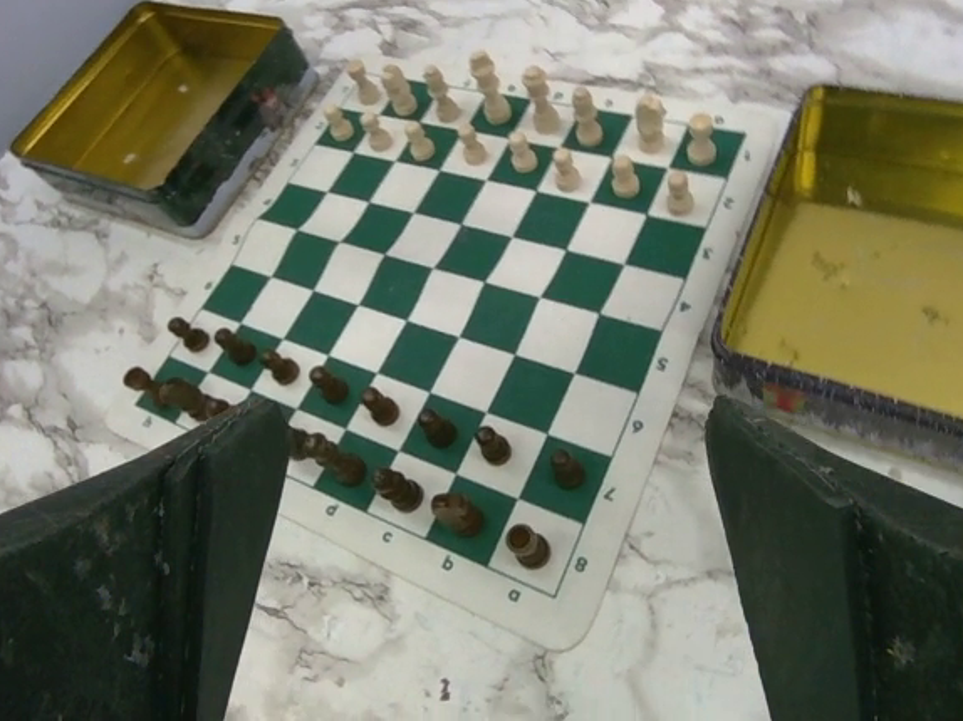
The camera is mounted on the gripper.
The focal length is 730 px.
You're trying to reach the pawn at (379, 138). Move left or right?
I'm going with left.
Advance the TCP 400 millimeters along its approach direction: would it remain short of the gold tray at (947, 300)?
No
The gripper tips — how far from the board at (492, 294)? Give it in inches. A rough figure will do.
Looks like 11 inches.
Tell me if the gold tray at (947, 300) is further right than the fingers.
Yes
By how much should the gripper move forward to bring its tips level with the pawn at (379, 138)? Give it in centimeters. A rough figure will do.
About 35 centimeters.
